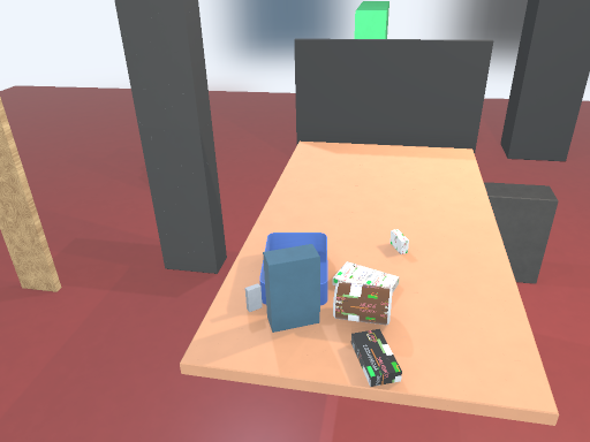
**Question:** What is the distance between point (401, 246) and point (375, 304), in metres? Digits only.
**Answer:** 0.282

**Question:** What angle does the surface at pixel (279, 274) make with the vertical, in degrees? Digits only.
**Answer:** 0

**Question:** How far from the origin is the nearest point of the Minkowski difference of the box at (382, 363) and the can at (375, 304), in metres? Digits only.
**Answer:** 0.020

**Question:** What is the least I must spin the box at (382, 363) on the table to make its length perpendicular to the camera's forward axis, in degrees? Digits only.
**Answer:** 78

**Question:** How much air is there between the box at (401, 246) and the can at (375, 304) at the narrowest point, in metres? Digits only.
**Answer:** 0.211

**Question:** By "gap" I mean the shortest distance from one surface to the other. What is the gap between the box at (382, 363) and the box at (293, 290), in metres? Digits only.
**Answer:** 0.081

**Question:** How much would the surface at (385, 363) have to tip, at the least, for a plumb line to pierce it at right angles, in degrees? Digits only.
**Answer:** 0

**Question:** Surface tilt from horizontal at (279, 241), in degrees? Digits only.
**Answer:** 90

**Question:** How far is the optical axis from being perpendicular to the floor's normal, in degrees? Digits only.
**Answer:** 29

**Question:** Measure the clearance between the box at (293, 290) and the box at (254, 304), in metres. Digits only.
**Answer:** 0.033

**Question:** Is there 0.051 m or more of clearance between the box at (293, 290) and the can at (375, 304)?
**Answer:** No.

